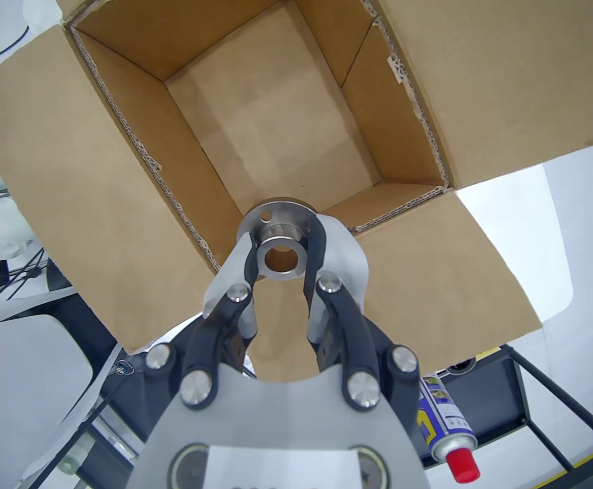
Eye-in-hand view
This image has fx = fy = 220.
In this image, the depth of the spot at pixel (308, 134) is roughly 0.324 m.
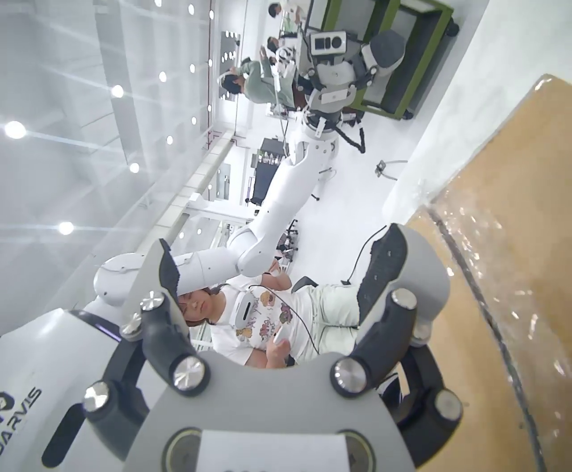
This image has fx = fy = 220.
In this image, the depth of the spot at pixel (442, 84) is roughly 1.150 m.
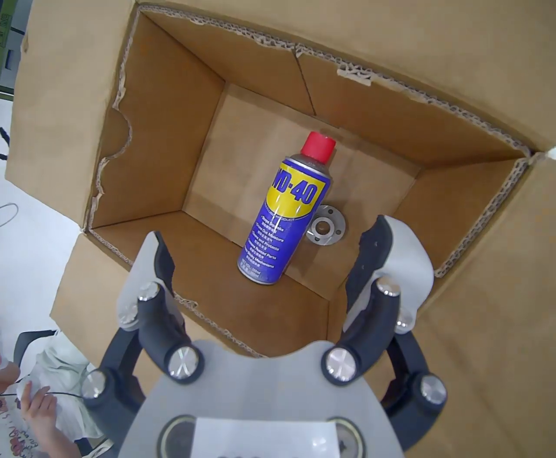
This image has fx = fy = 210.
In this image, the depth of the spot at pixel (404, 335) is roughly 0.077 m.
